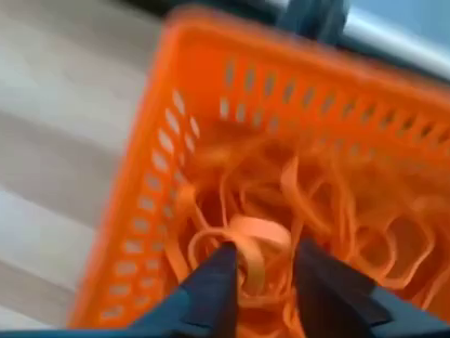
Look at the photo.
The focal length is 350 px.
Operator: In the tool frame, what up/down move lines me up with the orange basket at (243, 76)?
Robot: Go 0.052 m up.
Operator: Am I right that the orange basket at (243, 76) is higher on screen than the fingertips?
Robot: Yep.
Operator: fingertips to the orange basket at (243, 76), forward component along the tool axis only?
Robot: 0.029 m more.
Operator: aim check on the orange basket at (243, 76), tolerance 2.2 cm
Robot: nope
